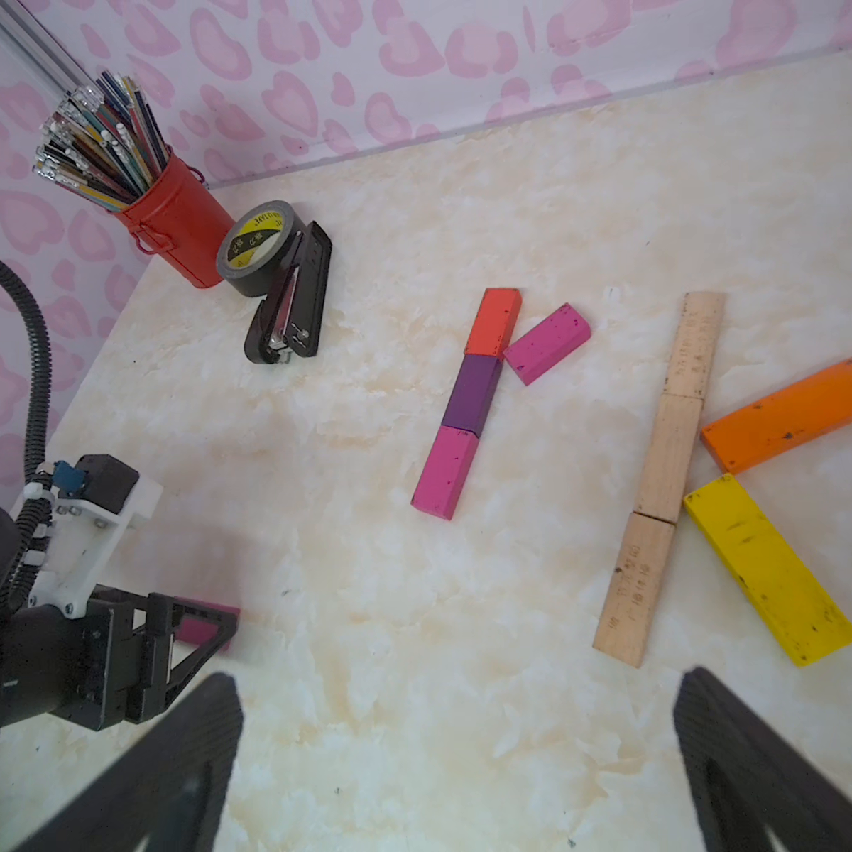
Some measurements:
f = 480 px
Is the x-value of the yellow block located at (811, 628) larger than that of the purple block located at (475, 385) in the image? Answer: Yes
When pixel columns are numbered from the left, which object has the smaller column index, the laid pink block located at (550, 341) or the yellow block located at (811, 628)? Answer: The laid pink block
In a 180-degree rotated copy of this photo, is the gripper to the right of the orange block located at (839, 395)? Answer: Yes
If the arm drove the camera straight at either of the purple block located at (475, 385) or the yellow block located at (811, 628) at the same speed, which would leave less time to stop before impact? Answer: The yellow block
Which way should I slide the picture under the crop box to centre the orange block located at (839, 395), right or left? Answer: Left
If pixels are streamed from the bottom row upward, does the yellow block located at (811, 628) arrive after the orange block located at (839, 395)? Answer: No
